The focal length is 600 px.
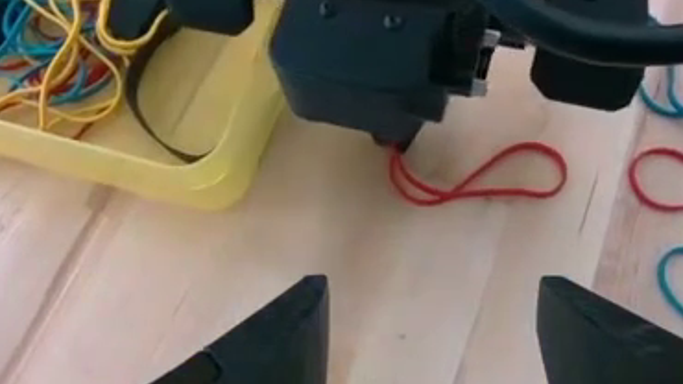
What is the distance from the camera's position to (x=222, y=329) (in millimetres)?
274

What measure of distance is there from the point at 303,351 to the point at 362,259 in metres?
0.202

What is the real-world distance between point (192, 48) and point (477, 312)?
20.7 cm

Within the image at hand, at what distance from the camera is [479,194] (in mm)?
291

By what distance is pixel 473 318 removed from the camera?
0.269 metres

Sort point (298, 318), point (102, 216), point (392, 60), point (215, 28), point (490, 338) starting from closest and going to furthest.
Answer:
1. point (298, 318)
2. point (392, 60)
3. point (215, 28)
4. point (490, 338)
5. point (102, 216)

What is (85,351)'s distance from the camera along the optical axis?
10.78 inches

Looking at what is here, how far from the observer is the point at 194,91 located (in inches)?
12.77

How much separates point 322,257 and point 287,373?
21.0 cm

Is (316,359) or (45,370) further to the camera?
(45,370)

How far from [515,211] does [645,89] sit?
10.3 cm

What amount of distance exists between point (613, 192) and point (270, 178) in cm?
17.1

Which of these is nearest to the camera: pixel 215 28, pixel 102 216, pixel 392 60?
pixel 392 60

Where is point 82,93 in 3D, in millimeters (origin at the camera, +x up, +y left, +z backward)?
(51, 135, -321)

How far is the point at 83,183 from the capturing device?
1.006ft

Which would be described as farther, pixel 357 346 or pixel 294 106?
pixel 357 346

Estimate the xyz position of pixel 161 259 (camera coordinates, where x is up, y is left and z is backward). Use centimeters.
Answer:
(-3.2, 8.5, -28.9)

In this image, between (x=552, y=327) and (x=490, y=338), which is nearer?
(x=552, y=327)

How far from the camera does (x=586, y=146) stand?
0.979 feet

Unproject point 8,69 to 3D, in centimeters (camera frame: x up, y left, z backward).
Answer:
(6.6, 17.9, -33.4)

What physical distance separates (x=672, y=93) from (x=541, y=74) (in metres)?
0.125

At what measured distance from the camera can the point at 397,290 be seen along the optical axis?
27.6 centimetres

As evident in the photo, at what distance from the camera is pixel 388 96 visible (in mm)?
182
